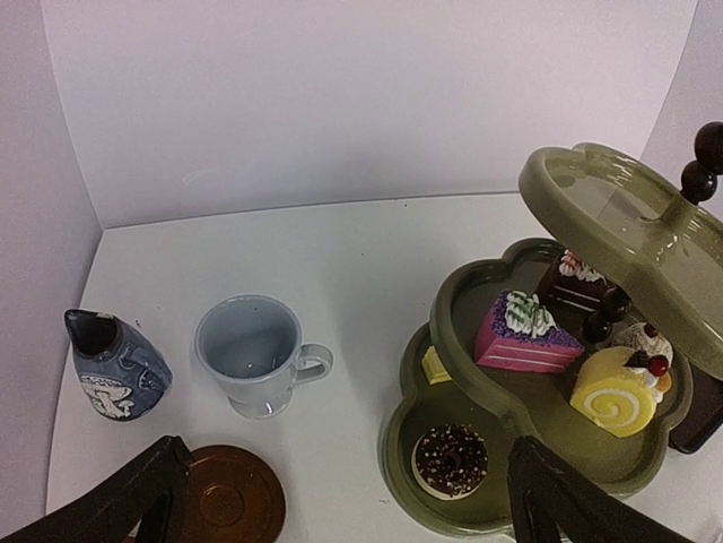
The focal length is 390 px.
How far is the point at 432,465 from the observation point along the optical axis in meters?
0.28

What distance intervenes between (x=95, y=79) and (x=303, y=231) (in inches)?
14.29

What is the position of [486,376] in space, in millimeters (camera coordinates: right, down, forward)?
(82, 67, 217)

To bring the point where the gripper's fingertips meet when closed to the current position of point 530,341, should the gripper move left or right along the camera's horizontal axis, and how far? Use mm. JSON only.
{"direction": "right", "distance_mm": 112}

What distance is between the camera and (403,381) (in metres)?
0.38

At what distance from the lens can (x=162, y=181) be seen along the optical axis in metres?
0.52

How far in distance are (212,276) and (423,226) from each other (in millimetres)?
310

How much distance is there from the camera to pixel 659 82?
585 mm

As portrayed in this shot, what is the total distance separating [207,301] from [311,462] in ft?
0.75

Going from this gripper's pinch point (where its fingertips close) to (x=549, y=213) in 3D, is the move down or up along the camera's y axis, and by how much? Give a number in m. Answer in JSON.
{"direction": "up", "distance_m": 0.077}

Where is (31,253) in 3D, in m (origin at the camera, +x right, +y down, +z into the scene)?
(-0.347, -0.012, 0.318)

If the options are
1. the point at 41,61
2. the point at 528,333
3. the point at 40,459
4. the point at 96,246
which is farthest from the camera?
the point at 96,246

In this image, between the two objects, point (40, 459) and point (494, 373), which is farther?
point (40, 459)

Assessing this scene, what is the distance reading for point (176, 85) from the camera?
42.7 centimetres

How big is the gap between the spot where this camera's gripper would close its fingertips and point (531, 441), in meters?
0.05

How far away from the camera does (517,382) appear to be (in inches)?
8.94

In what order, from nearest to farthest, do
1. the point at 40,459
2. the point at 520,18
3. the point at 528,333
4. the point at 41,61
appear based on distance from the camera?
the point at 528,333
the point at 40,459
the point at 41,61
the point at 520,18

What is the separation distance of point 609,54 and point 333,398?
731 mm

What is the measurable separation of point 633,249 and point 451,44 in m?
0.45

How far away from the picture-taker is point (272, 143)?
1.720 ft

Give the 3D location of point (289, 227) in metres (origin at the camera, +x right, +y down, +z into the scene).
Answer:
(-0.087, -0.054, 0.549)

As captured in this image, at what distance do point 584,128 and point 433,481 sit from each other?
2.283ft

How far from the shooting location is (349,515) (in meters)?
0.28

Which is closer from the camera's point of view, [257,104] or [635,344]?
[635,344]

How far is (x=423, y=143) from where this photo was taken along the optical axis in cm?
58.4

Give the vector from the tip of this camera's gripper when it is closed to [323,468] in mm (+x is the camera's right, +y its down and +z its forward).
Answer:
(-24, 128, 217)

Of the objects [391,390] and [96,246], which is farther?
[96,246]
